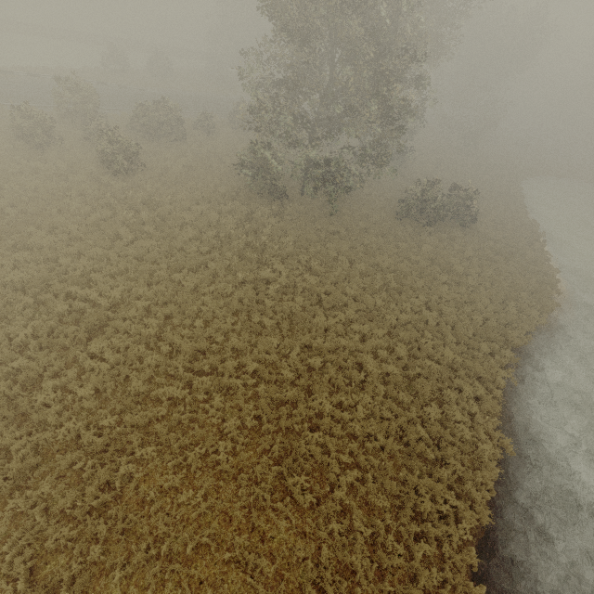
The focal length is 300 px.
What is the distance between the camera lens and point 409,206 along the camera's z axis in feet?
76.8

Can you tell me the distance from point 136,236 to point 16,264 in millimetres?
5257

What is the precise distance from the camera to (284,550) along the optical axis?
8.28 metres

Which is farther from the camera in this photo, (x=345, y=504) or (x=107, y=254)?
(x=107, y=254)

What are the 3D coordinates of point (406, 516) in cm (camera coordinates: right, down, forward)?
(349, 703, 951)

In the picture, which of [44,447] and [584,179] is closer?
[44,447]

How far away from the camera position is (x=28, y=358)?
10.7 metres

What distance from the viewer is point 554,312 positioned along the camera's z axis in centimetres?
1981

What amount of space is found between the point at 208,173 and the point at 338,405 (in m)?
20.4

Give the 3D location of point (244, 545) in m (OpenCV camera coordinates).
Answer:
(-1.46, 6.89, 8.24)

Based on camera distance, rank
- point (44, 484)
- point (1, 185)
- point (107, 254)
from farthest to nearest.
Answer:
point (1, 185)
point (107, 254)
point (44, 484)

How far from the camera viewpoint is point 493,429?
491 inches

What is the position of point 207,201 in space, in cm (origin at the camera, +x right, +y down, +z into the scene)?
(-623, -662, 2067)

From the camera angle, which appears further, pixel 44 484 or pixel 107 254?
pixel 107 254

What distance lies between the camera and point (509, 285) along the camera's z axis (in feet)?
66.9

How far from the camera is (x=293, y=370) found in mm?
12445

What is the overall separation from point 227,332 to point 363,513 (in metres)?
8.34

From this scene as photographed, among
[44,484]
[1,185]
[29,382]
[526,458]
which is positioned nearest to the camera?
[44,484]

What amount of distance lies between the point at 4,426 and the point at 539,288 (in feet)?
93.2

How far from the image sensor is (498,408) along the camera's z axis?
12.8m

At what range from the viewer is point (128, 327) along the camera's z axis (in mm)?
12344
